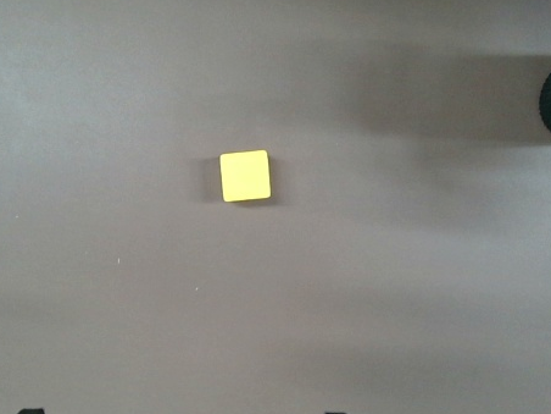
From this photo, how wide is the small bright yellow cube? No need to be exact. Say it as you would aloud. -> five centimetres
